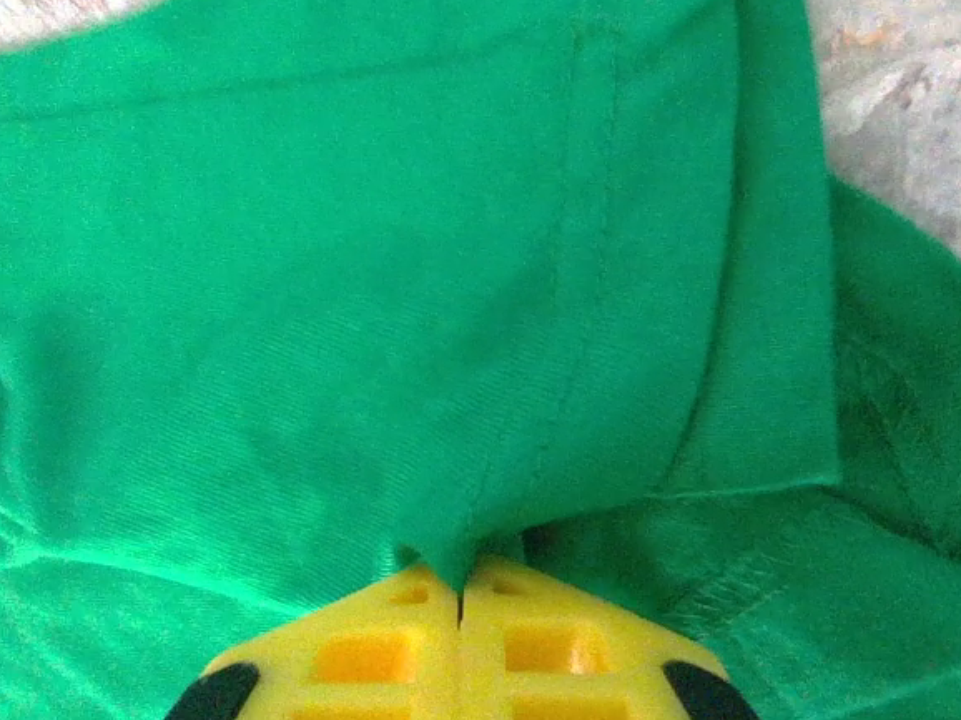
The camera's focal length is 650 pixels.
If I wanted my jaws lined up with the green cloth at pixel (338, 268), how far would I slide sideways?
20 mm to the left
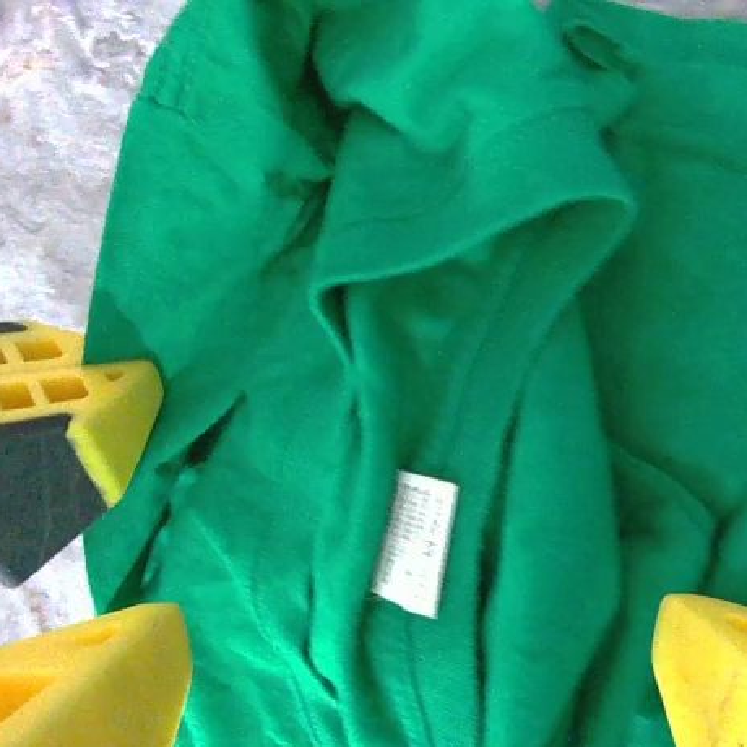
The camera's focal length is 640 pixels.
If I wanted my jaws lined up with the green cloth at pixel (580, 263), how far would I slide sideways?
35 mm to the right
